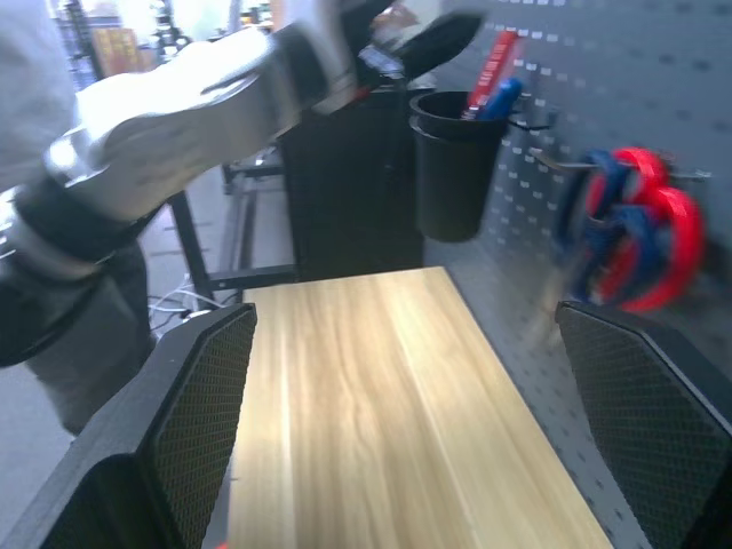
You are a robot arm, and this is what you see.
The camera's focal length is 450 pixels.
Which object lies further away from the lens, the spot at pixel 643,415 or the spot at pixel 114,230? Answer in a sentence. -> I think the spot at pixel 114,230.
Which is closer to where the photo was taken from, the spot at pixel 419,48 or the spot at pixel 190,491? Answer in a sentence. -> The spot at pixel 190,491 is the nearer one.
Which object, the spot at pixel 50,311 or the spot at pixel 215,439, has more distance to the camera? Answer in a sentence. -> The spot at pixel 50,311 is the farther one.
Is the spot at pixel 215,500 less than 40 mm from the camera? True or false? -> false
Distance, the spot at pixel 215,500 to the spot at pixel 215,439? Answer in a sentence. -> It's about 10 mm.
